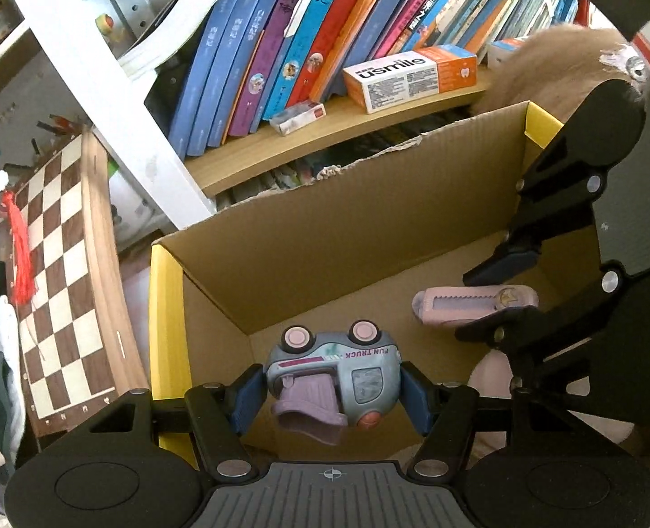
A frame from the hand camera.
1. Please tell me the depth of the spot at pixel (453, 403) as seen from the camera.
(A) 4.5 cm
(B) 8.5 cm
B
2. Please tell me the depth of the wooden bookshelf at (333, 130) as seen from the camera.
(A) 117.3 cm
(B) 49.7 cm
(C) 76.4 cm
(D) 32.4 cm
D
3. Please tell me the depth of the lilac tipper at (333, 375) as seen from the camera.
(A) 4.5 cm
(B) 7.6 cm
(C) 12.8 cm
C
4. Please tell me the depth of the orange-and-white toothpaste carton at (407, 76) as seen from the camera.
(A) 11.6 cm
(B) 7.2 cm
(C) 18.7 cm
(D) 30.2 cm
D
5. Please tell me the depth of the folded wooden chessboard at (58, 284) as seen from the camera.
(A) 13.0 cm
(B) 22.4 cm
B
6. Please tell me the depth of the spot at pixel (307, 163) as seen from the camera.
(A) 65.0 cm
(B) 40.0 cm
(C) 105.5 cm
B
